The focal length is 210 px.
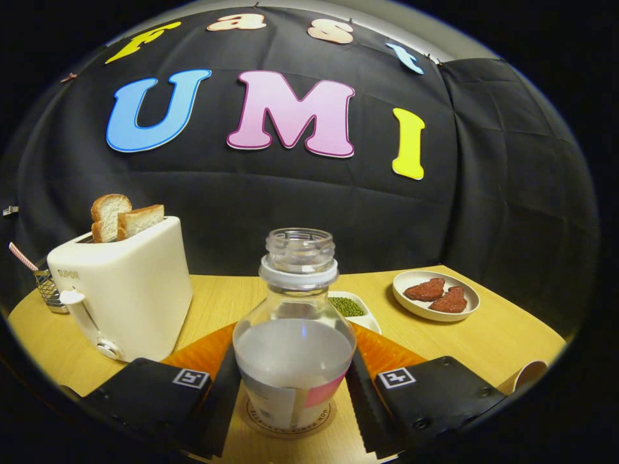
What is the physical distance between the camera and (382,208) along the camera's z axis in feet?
2.180

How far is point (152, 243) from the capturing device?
0.206 m

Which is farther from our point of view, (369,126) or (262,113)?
(369,126)

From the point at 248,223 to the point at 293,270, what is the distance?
48.3 centimetres

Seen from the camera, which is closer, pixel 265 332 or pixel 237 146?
pixel 265 332

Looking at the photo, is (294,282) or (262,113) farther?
(262,113)

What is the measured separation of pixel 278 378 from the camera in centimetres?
7.4

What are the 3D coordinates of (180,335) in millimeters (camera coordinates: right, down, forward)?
(-186, 172, 230)

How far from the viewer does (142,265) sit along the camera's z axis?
178 millimetres

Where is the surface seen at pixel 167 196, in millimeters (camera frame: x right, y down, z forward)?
(-368, -110, 455)

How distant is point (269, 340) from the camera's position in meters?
0.083

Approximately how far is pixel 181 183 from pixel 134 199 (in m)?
0.153

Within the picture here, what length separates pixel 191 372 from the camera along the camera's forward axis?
6.1 cm

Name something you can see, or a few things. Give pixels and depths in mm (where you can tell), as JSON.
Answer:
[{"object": "white toaster", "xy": [127, 290]}, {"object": "orange plate", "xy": [389, 353], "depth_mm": 88}, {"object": "wire basket", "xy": [48, 290]}, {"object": "tan cup", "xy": [527, 374]}, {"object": "round coaster", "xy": [324, 420]}, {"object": "clear bottle", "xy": [294, 322]}]

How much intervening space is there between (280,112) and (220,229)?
406 mm

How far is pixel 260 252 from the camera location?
0.572 m

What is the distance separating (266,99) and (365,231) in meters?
0.553

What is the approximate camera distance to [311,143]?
1.792 feet
